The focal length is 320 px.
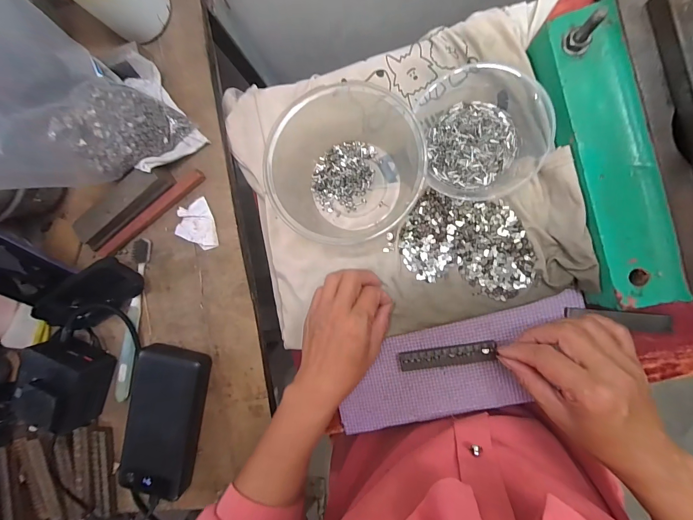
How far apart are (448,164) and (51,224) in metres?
0.453

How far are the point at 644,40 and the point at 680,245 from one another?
0.165 m

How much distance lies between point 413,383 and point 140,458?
0.998ft

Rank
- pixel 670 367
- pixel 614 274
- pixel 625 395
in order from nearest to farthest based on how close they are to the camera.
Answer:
1. pixel 625 395
2. pixel 614 274
3. pixel 670 367

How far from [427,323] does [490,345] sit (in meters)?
0.065

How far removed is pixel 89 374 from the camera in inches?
13.32

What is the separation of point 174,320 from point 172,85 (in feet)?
0.850

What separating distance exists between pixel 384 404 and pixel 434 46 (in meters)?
0.390

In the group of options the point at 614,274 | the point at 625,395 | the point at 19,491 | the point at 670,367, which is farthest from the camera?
the point at 19,491

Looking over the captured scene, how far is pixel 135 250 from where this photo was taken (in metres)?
0.349

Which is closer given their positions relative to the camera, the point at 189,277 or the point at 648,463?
the point at 648,463

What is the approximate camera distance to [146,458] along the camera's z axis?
33.8 centimetres

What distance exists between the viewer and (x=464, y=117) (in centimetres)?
32.1

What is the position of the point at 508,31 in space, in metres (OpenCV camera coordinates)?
(0.161, -0.226, 0.314)

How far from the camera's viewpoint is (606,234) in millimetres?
272

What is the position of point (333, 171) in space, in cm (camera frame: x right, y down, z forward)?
(-1.4, -9.9, 35.6)

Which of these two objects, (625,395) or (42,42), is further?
(42,42)

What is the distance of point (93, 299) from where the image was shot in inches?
14.13

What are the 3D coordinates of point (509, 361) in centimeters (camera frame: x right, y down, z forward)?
(14.6, 9.1, 28.4)

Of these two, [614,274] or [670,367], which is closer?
[614,274]

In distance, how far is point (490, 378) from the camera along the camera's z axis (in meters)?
0.334

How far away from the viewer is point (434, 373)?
13.51 inches

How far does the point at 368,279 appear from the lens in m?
0.320
